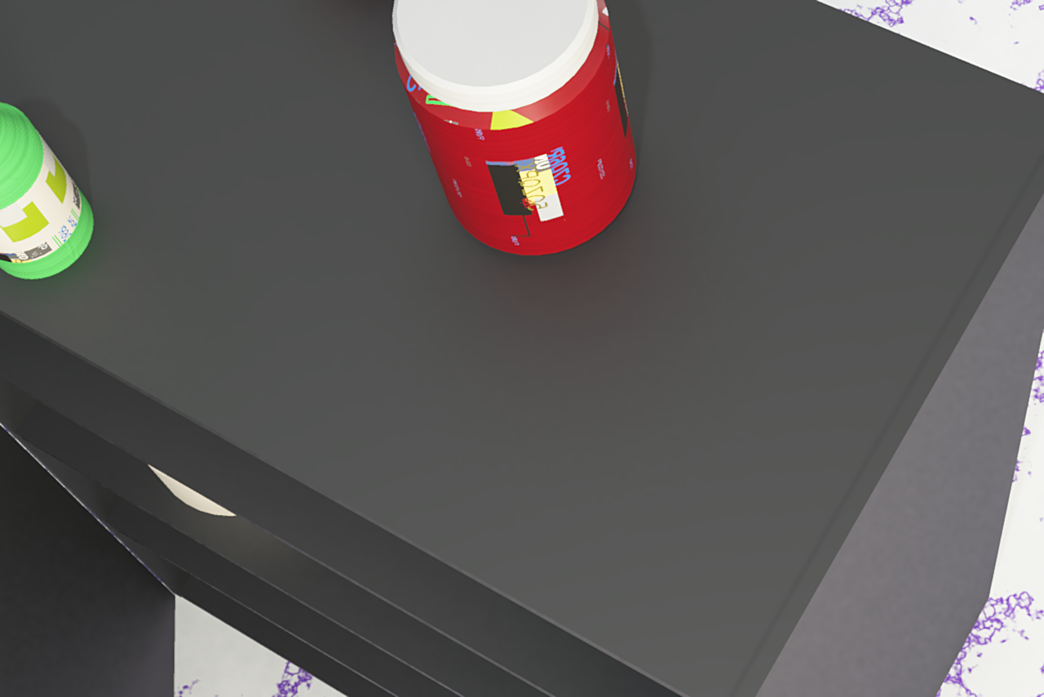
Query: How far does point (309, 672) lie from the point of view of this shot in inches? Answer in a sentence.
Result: I'd say 54.4 inches.
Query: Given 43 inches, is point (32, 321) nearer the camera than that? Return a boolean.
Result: True
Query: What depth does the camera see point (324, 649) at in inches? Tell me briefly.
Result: About 48.2 inches.
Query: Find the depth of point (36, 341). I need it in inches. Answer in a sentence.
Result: It's about 38.9 inches away.
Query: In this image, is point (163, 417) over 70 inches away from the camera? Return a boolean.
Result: False
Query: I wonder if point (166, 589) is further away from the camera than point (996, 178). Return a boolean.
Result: True
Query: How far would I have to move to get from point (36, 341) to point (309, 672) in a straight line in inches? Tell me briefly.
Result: Estimated: 18.4 inches.
